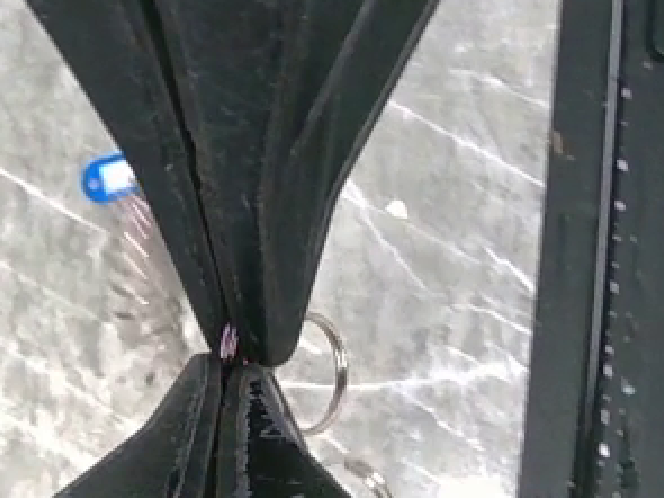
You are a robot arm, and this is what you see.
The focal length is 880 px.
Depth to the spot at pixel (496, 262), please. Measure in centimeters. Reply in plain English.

In camera coordinates, the spot at pixel (496, 262) has a depth of 45 cm.

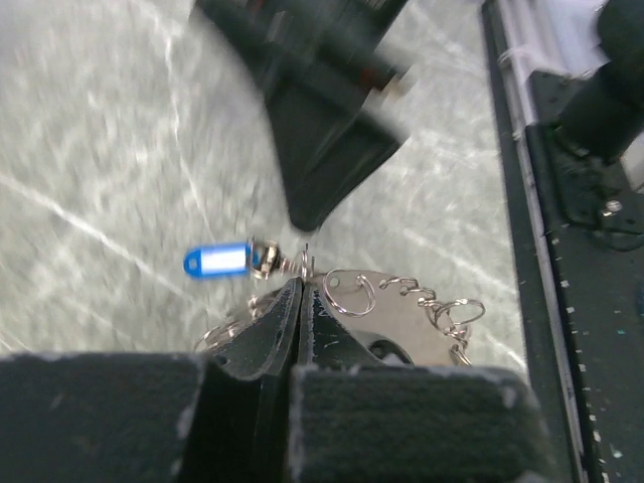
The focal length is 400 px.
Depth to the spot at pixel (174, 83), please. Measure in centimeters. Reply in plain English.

In camera coordinates, the spot at pixel (174, 83) has a depth of 35 cm.

